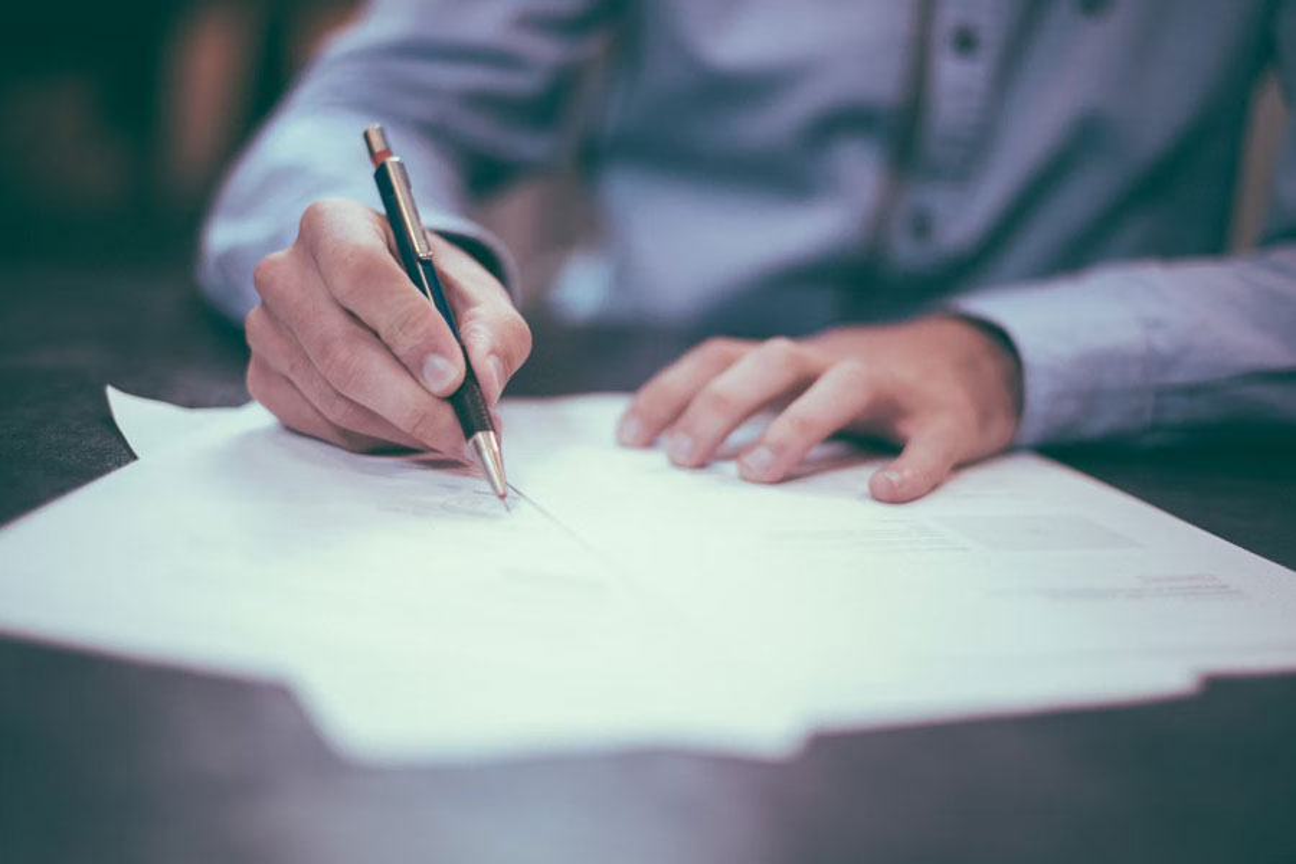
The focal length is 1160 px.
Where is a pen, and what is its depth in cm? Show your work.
Position in the image: (434, 293)
Endpoints: (373, 126), (503, 500)
Size in the image = √((503 - 373)² + (500 - 126)²) = 396 px
Real size ≈ 13.0 cm
Distance = focal length × real size / size in the image = 1160 × 13.0 / 396 = 38.1 cm
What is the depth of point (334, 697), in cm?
24.7
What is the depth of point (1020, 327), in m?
0.478
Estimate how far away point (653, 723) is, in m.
0.247
